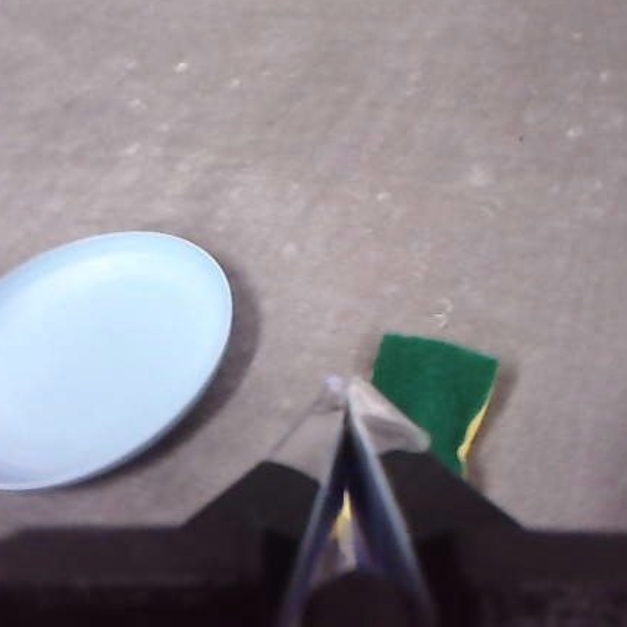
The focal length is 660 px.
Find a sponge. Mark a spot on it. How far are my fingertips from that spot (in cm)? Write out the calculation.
Where the fingertips would meet: pixel (347, 400), depth ≈ 13.4 cm
Sponge: pixel (436, 382), depth ≈ 35.3 cm
Forward = object depth − fingertip depth = 35.3 − 13.4 = 21.9 cm
Right of the fingertips ≈ 4.7 cm
Down from the fingertips ≈ 3.3 cm
Total distance = √(forward² + right² + down²) = √(21.9² + 4.7² + 3.3²) = 22.6 cm
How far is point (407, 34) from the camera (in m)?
0.681
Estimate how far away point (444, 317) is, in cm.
42.6
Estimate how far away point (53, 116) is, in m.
0.677
